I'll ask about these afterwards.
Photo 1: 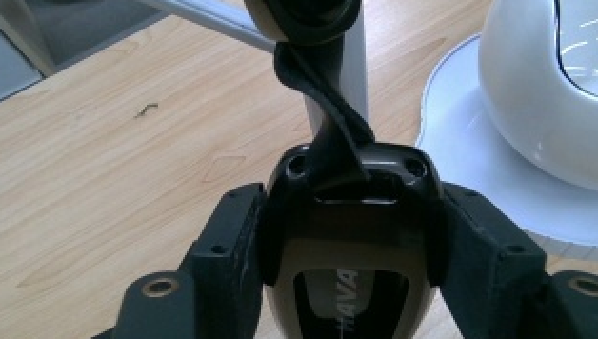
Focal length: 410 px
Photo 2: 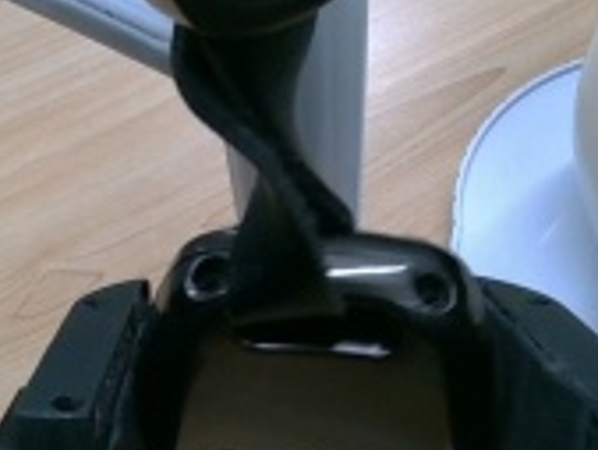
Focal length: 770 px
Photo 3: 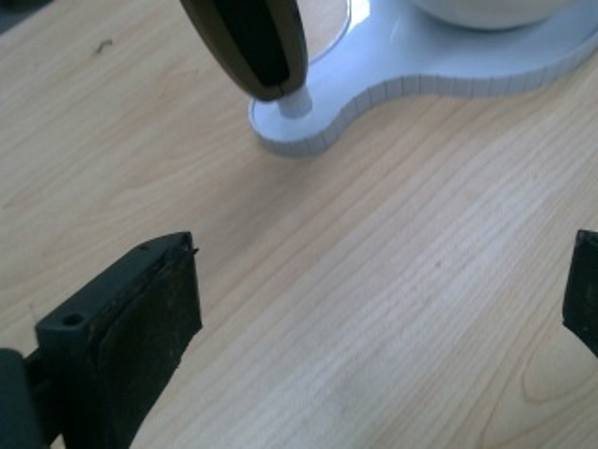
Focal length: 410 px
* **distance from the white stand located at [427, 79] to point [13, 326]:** 27.5 cm
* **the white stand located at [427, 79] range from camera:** 23.3 cm
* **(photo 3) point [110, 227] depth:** 25.4 cm
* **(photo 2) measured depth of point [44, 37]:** 33.2 cm
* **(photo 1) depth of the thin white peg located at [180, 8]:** 10.8 cm
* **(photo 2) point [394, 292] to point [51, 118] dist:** 23.9 cm
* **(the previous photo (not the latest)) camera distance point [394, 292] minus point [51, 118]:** -20.8 cm
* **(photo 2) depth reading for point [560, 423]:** 7.8 cm
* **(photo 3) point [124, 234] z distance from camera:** 24.9 cm
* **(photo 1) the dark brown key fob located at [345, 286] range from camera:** 10.4 cm
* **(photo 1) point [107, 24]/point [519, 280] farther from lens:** point [107, 24]
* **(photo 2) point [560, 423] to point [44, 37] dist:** 30.5 cm
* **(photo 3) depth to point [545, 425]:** 15.4 cm
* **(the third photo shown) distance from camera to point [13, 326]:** 24.2 cm
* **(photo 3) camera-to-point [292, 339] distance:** 19.7 cm
